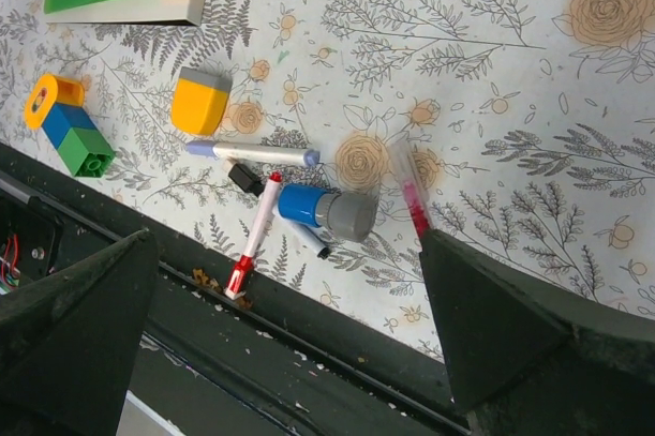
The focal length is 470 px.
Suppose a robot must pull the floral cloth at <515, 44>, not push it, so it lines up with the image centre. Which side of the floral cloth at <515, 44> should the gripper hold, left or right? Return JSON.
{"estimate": "left"}

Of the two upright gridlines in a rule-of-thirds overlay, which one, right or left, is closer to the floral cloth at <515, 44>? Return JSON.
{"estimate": "right"}

